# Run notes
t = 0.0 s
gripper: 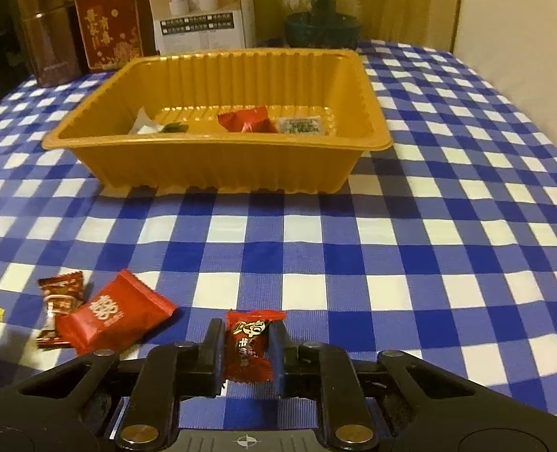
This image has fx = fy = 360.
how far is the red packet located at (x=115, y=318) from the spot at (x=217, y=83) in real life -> 308 mm
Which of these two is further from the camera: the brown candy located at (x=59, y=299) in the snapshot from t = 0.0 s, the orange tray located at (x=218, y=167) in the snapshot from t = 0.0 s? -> the orange tray
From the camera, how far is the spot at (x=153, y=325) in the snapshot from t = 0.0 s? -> 197 mm
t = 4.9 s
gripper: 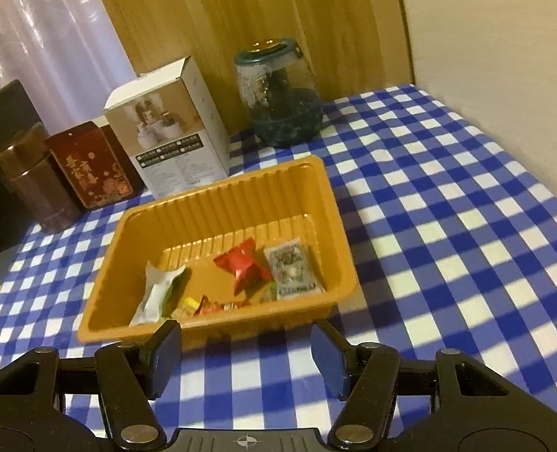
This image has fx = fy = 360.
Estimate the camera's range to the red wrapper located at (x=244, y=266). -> 373 mm
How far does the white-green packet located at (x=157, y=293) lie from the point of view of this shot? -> 390 mm
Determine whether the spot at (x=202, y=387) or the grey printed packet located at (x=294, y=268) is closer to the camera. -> the spot at (x=202, y=387)
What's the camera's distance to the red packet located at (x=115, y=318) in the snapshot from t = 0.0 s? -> 185 mm
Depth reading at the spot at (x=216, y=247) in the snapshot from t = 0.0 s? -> 252 mm
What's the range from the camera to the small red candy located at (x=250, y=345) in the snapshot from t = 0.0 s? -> 127 mm
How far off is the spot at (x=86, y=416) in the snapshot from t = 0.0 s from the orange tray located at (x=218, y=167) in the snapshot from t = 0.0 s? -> 231 mm
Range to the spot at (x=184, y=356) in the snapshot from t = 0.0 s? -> 90 mm
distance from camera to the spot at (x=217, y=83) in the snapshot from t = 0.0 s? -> 399 mm
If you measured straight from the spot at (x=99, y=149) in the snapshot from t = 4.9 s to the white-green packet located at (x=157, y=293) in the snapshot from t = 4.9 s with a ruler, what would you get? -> 302 mm
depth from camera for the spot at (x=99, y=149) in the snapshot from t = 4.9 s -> 546 mm
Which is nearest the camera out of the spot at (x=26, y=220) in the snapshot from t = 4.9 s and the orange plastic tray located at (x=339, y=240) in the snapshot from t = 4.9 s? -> the orange plastic tray located at (x=339, y=240) in the snapshot from t = 4.9 s
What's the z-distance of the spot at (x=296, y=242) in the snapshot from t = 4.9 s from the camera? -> 396 mm
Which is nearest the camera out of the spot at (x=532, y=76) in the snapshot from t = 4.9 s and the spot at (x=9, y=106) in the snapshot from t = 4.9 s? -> the spot at (x=532, y=76) in the snapshot from t = 4.9 s
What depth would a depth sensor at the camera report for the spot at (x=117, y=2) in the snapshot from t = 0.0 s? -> 452 mm
